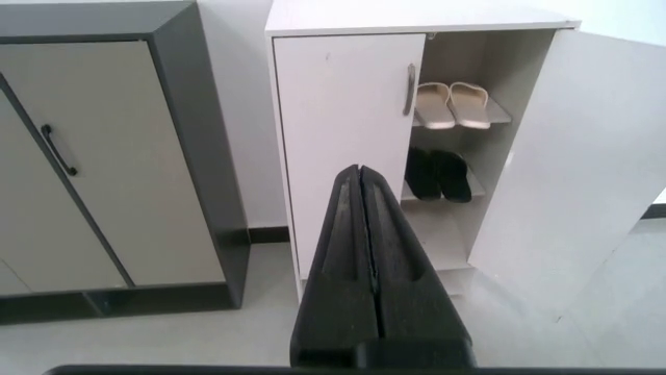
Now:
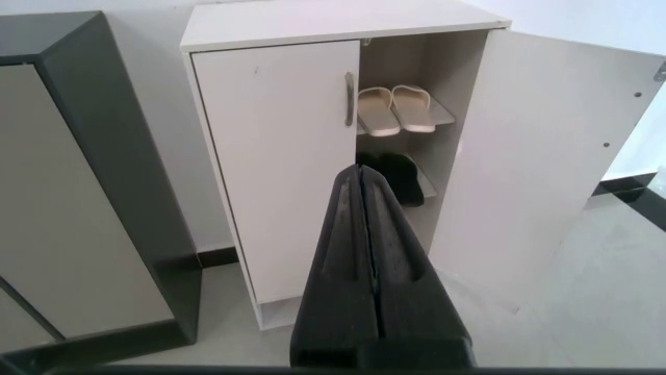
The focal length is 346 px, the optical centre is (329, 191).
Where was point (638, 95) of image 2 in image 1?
out of view
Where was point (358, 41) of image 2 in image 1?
[424, 34]
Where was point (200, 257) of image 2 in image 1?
[250, 233]
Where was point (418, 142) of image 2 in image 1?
[472, 139]
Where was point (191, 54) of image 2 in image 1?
[273, 39]
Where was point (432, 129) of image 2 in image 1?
[487, 126]
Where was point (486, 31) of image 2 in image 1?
[553, 31]
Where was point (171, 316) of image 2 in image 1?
[223, 279]
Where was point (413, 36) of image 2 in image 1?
[476, 36]
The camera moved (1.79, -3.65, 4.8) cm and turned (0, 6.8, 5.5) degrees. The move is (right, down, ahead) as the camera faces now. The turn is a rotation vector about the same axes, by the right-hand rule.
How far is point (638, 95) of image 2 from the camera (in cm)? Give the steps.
Same point in image 1: out of view, so can't triangulate
Depth ≈ 49.0 cm
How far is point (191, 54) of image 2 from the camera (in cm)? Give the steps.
Same point in image 1: (273, 39)
Lens distortion: small
Without the rotation = (273, 39) rotated by (0, -6.8, -5.5) degrees = (215, 43)
Shift in x = 215 - 191 = 24 px
Pixels from centre = 215 - 329 = -114 px
Depth = (focal length × move right - pixels from centre × move ahead) / shift = (346 × 1.79 - (-114) × 4.8) / 24 = (619.34 - (-547.2)) / 24 = 1166.54 / 24 = 48.6 cm
